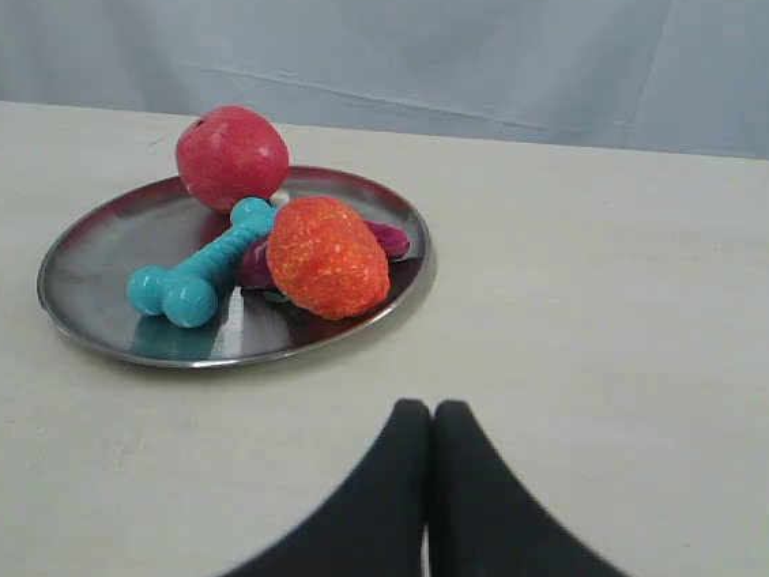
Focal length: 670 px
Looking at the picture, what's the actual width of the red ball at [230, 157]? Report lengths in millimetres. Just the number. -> 84
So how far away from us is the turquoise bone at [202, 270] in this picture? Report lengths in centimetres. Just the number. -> 43.6
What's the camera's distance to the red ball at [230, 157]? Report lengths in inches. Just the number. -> 19.9
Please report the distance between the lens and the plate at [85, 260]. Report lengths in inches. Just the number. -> 18.6
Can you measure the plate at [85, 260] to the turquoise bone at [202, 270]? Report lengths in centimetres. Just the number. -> 9.9
